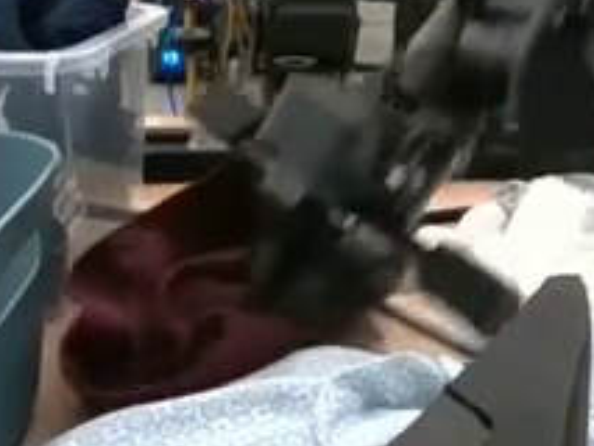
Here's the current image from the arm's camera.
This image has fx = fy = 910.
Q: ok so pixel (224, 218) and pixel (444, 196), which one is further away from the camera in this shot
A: Pixel (444, 196).
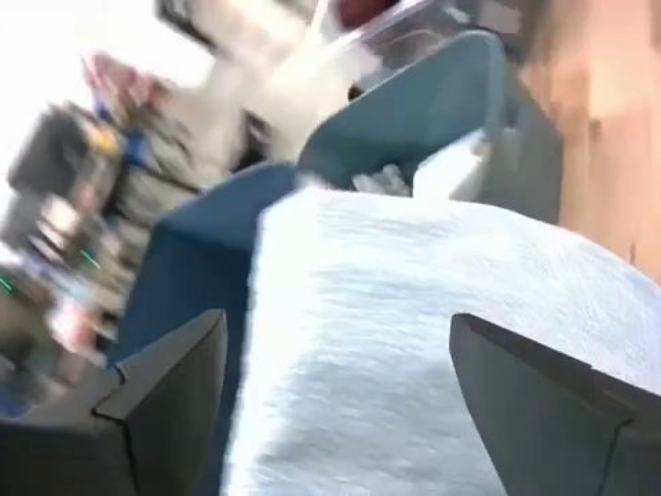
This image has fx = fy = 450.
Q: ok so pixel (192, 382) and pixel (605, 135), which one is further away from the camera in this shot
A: Pixel (605, 135).
